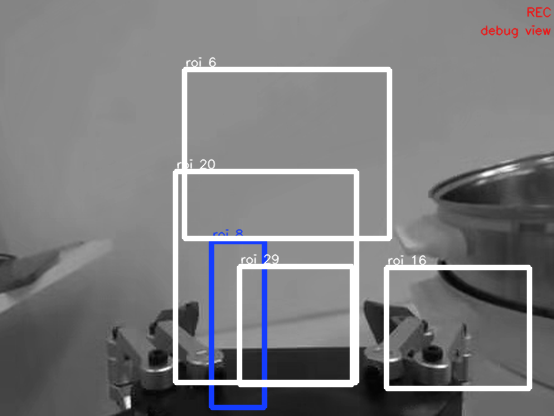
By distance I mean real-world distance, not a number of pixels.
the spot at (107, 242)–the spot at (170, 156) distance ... 18 cm
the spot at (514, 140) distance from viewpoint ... 64 cm
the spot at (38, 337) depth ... 78 cm
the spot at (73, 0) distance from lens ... 68 cm
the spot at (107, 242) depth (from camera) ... 66 cm
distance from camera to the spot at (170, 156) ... 70 cm
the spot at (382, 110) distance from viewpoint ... 66 cm
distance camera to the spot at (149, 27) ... 68 cm
